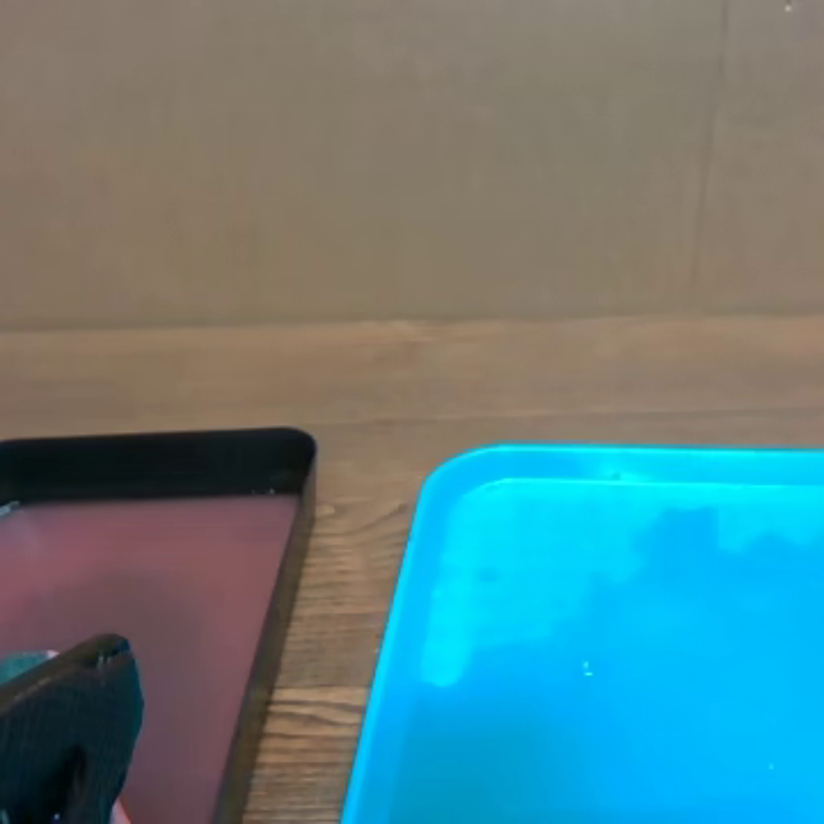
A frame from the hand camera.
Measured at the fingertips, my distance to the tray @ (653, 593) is 0.254m.
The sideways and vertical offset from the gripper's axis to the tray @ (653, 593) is 0.068m right and 0.148m down.
